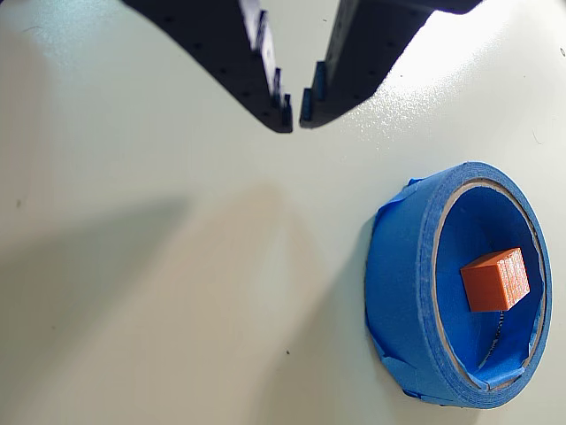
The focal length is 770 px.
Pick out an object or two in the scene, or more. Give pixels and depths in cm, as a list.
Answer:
- round blue bin [403,275]: 16.1 cm
- small orange-pink block [495,281]: 17.9 cm

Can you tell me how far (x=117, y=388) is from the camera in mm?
130

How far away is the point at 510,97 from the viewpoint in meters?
0.21

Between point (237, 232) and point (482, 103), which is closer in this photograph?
point (237, 232)

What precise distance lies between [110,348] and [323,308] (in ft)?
0.16

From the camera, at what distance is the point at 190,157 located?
5.59 inches

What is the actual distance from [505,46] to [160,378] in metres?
0.13

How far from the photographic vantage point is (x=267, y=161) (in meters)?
0.15

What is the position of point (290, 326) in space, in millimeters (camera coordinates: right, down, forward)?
(1, 26, 155)

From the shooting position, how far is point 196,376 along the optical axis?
0.14 m

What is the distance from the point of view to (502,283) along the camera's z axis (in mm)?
178

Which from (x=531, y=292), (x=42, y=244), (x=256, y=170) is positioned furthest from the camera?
(x=531, y=292)

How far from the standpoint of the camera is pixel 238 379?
5.73 inches

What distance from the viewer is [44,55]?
126 millimetres

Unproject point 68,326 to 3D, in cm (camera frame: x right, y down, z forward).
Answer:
(-3.6, 2.1, 12.5)

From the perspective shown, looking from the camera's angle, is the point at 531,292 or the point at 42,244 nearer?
the point at 42,244

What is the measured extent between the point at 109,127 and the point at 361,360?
76 mm
